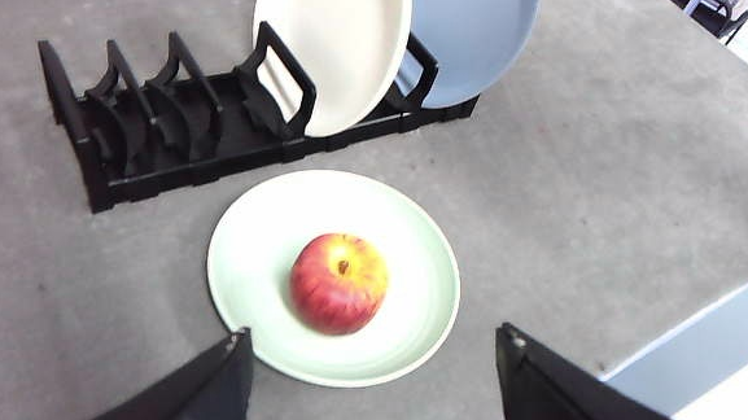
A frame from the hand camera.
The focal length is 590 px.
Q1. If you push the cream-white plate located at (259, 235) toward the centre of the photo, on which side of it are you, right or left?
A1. Left

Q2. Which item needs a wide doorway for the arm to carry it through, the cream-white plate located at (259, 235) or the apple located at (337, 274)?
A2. The cream-white plate

